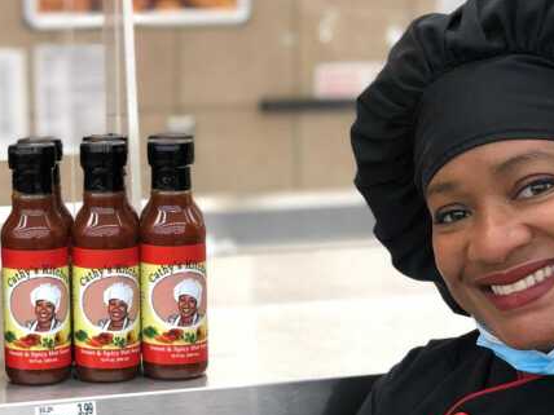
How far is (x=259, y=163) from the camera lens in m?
4.42

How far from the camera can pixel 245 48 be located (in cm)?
436

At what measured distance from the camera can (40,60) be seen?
434cm

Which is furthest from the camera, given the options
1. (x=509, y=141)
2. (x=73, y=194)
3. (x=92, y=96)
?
(x=92, y=96)

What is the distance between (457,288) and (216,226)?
282 cm

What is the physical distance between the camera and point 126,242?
5.11ft

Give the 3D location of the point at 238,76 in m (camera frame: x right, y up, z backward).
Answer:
(-0.12, 0.40, -4.34)

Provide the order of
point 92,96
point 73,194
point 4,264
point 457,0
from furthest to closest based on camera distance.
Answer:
point 457,0, point 92,96, point 73,194, point 4,264

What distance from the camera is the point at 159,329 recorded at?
5.22 feet

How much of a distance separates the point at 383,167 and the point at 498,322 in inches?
8.9

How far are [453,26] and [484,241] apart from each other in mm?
214

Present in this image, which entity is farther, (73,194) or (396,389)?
(73,194)

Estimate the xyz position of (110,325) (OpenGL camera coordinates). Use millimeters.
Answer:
(-189, -133, -1574)

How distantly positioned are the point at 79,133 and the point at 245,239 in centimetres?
80

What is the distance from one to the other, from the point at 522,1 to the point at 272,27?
3029mm

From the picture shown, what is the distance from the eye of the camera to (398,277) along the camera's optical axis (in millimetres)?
2282

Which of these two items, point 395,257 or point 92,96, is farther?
point 92,96

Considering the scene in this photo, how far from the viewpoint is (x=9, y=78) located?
14.3 ft

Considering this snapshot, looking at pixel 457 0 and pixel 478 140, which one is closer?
pixel 478 140

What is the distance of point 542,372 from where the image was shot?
55.0 inches

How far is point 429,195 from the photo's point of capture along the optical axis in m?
1.39

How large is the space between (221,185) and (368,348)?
8.46 feet

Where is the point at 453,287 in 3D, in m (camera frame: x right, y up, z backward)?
(0.18, -0.08, -1.44)
